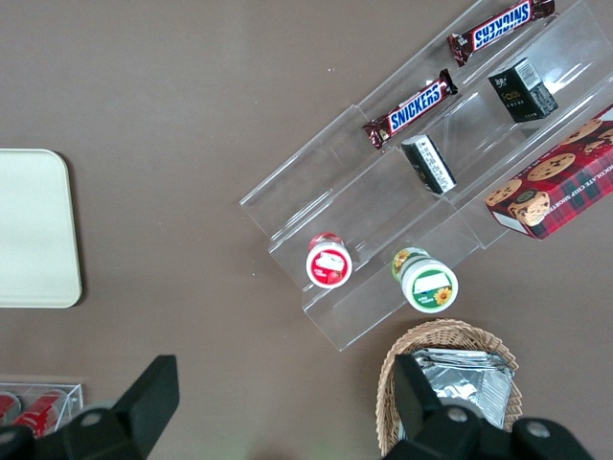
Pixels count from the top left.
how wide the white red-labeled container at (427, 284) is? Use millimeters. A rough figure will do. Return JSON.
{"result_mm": 46}

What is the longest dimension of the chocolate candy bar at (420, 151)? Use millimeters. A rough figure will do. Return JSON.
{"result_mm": 75}

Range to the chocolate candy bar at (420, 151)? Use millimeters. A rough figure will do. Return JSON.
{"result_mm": 429}

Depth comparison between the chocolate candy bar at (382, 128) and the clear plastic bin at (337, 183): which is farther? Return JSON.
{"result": "clear plastic bin"}

